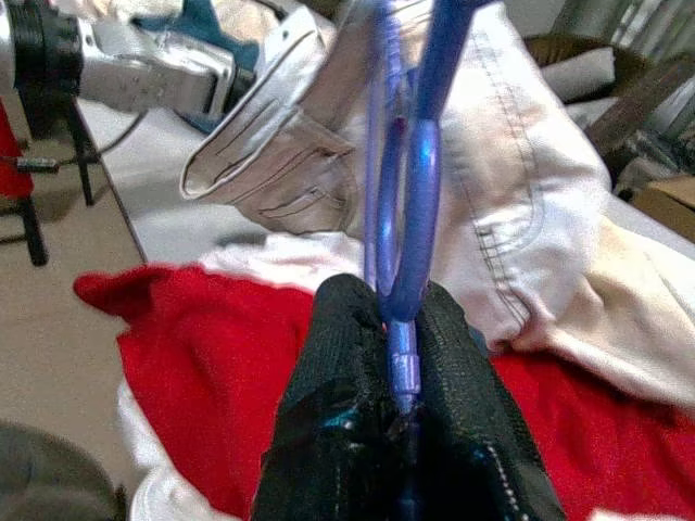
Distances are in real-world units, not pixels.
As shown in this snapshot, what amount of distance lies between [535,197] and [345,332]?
0.222 m

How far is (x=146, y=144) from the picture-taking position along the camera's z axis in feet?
1.677

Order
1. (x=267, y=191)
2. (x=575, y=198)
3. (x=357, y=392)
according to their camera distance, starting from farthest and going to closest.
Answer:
(x=267, y=191) > (x=575, y=198) > (x=357, y=392)

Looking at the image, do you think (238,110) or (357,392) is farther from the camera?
(238,110)

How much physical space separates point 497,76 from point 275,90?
0.143 metres

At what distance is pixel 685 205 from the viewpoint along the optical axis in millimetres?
1185

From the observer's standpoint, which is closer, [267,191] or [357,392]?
[357,392]

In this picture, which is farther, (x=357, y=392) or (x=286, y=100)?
(x=286, y=100)

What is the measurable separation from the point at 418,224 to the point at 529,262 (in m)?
0.218

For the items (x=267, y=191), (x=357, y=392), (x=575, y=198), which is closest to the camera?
(x=357, y=392)

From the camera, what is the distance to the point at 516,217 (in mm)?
262

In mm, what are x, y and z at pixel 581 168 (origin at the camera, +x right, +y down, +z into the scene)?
(132, -51, 245)

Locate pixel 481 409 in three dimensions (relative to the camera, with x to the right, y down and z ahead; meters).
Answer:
(0.019, 0.021, 0.061)

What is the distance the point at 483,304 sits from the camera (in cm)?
28.7

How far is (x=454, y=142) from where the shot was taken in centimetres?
25.4

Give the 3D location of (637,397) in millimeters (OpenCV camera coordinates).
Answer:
(217, 104, 326)

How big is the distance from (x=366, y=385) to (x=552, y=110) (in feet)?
0.794

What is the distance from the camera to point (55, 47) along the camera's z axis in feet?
0.987

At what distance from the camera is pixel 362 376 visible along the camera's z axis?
63mm

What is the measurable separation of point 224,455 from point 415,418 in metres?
0.187

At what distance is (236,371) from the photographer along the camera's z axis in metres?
0.222

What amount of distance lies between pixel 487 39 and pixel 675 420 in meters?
0.310

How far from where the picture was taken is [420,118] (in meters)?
0.068
